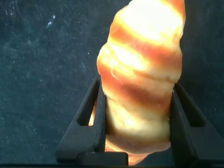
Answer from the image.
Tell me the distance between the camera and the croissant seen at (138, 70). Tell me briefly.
9.1 centimeters, roughly.
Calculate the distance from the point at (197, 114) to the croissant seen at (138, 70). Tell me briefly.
roughly 4.8 centimeters
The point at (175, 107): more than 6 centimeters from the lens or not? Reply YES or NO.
YES
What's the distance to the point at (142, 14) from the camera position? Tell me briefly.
About 9.2 centimeters.
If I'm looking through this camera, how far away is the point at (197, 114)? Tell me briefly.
Depth: 9.3 centimeters.
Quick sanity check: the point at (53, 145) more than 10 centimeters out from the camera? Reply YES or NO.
YES
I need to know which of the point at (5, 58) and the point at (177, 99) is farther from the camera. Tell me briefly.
The more distant is the point at (5, 58).
